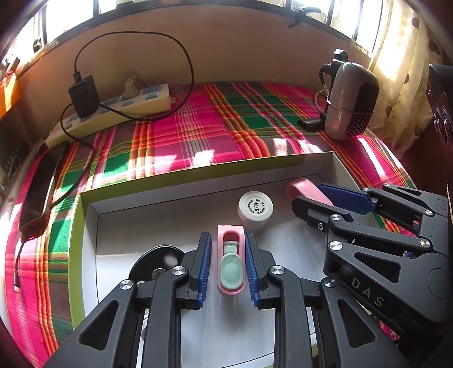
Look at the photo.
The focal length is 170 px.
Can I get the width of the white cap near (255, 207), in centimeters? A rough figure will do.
about 3 centimeters
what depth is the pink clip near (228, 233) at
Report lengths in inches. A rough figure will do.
about 4 inches
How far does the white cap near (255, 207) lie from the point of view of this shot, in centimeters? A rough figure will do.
about 13 centimeters
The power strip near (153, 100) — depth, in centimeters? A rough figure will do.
about 22 centimeters
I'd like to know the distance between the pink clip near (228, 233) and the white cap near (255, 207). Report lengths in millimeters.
about 29 millimeters
